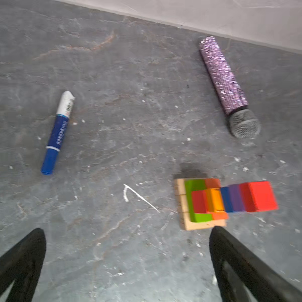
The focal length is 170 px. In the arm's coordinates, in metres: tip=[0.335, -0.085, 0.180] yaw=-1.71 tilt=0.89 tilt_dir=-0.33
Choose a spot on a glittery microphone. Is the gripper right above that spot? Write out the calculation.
Glittery microphone: pixel (224, 78)
Going straight down, the gripper lands at: (100, 228)
Offset right in the image ~ 0.248 m
Offset up in the image ~ 0.272 m
Image right, in the arm's axes = (cos(yaw), sin(yaw)) = (cos(-1.71), sin(-1.71)) = (-0.139, -0.990)
Image up, in the arm's axes = (-sin(yaw), cos(yaw)) = (0.990, -0.139)
Move = offset right * image right + offset up * image up = 0.248 * (-0.139, -0.990) + 0.272 * (0.990, -0.139) = (0.235, -0.283) m
Target = tip + move = (0.335, -0.085) + (0.235, -0.283) = (0.570, -0.368) m
Length of the move = sqrt(0.235**2 + (-0.283)**2) = 0.368 m
Lined up (within 0.02 m)? 0.368 >= 0.02, so no
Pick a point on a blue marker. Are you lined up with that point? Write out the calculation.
Blue marker: pixel (58, 134)
Going straight down, the gripper lands at: (100, 228)
Offset right in the image ~ -0.071 m
Offset up in the image ~ 0.122 m
Image right, in the arm's axes = (cos(yaw), sin(yaw)) = (cos(-1.71), sin(-1.71)) = (-0.139, -0.990)
Image up, in the arm's axes = (-sin(yaw), cos(yaw)) = (0.990, -0.139)
Move = offset right * image right + offset up * image up = -0.071 * (-0.139, -0.990) + 0.122 * (0.990, -0.139) = (0.131, 0.053) m
Target = tip + move = (0.335, -0.085) + (0.131, 0.053) = (0.466, -0.032) m
Length of the move = sqrt(0.131**2 + 0.053**2) = 0.141 m
Lined up (within 0.02 m)? 0.141 >= 0.02, so no
